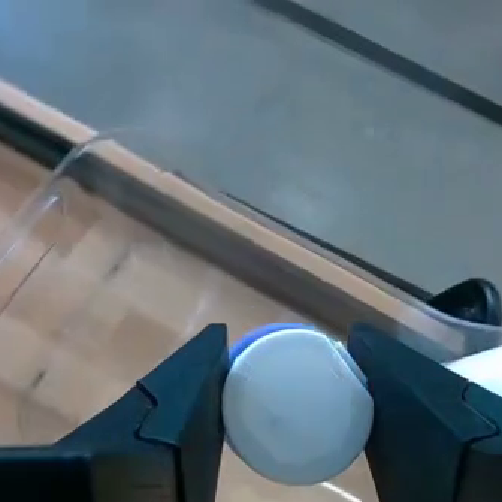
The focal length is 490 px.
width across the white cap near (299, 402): 2.7 cm.
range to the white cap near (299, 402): 8.5 cm.
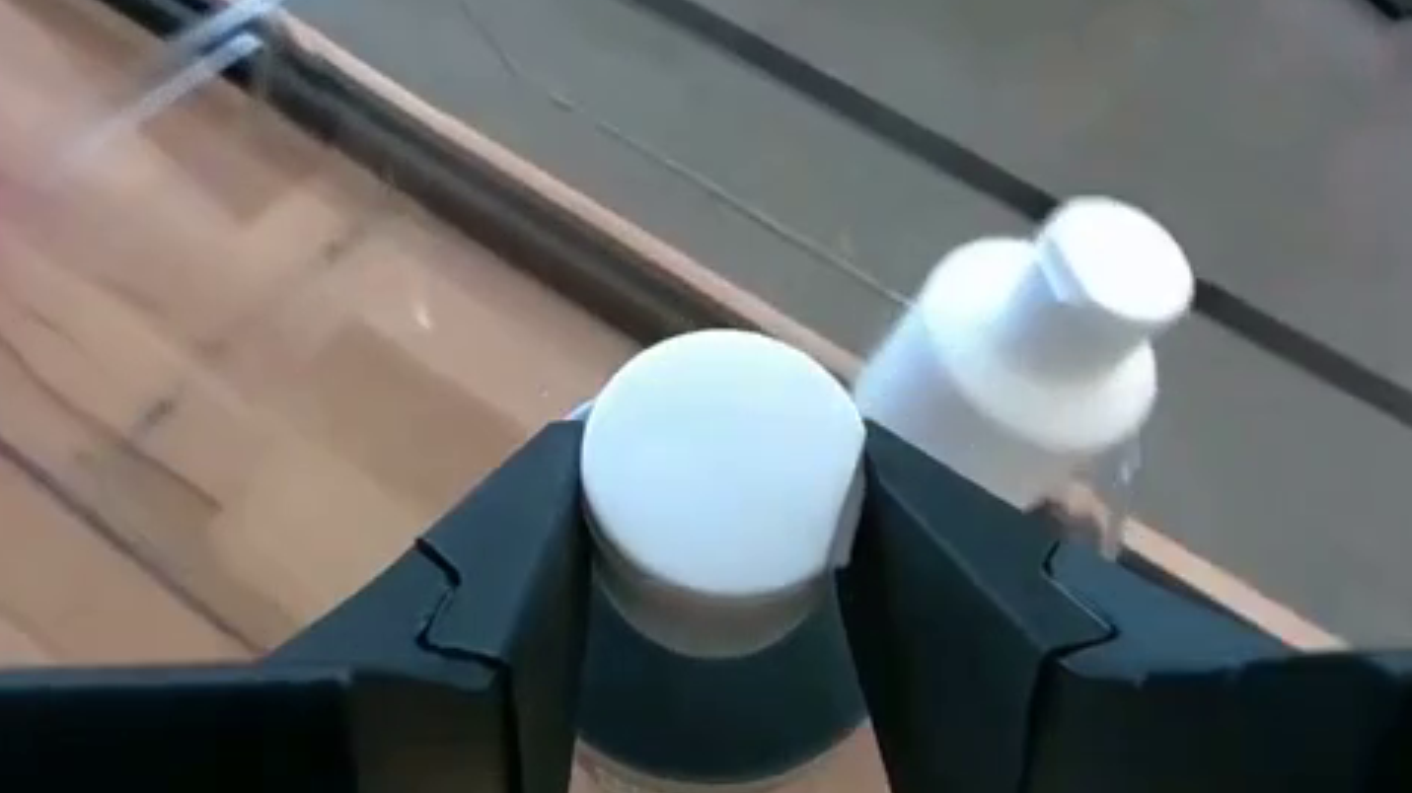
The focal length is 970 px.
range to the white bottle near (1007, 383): 18.3 cm.
